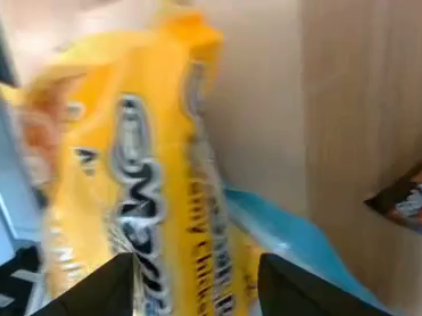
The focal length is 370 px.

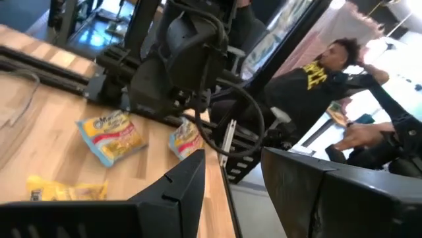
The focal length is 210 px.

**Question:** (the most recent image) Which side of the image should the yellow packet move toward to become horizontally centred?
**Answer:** right

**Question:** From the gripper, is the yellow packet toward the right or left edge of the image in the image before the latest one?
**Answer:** left

